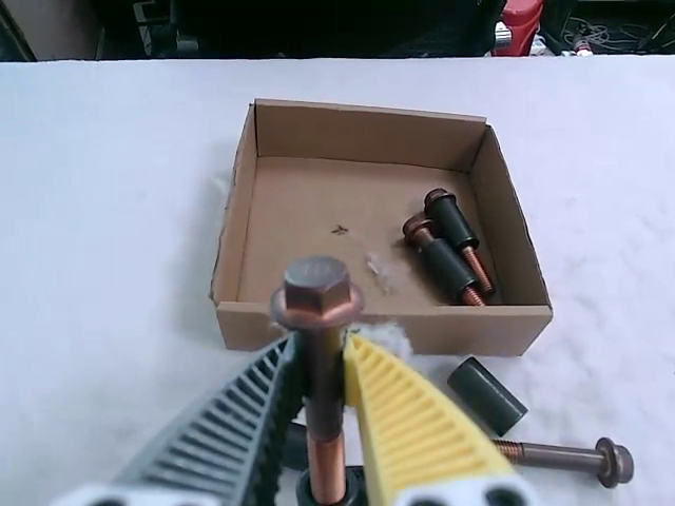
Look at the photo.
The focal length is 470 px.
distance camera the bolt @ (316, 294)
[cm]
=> Somewhere near 10.8 cm.
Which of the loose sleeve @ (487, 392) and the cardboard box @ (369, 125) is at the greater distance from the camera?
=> The cardboard box sits farther back.
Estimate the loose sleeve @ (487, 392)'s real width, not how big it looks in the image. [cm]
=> About 1.9 cm.
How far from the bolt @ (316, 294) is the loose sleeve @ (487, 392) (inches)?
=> Roughly 5.8 in.
